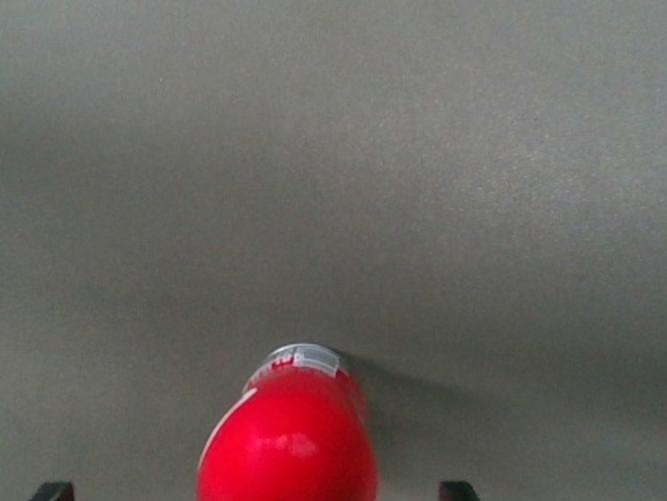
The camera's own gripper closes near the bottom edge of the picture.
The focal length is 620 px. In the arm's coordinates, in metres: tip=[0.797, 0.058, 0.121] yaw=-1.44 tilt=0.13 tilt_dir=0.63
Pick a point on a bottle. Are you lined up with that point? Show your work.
Bottle: at (287, 476)
Going straight down, the gripper lands at: (250, 492)
Error right in the image ≈ 0.010 m
Error up in the image ≈ 0.010 m
Image right, in the arm's axes = (cos(yaw), sin(yaw)) = (cos(-1.44), sin(-1.44)) = (0.130, -0.991)
Image up, in the arm's axes = (-sin(yaw), cos(yaw)) = (0.991, 0.130)
Move = error right × image right + error up × image up = 0.010 × (0.130, -0.991) + 0.010 × (0.991, 0.130) = (0.011, -0.009) m
Goal = tip + move = (0.797, 0.058) + (0.011, -0.009) = (0.808, 0.049) m
Length of the move = √(0.011² + (-0.009)²) = 0.014 m
Lined up (within 0.02 m)? 0.014 < 0.02, so yes
